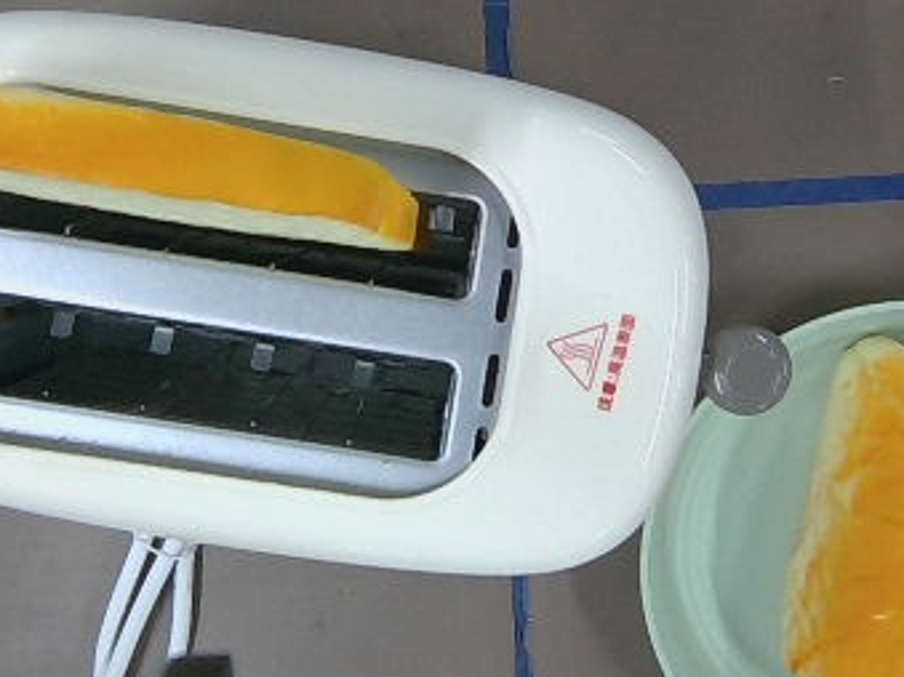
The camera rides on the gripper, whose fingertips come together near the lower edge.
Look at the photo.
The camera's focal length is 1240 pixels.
1. What's the approach distance from the fingertips to the toaster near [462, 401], in cm? Digits only.
15.5
2. How far to the left or right of where the gripper is pointing is the toaster, in cm?
left: 2.5
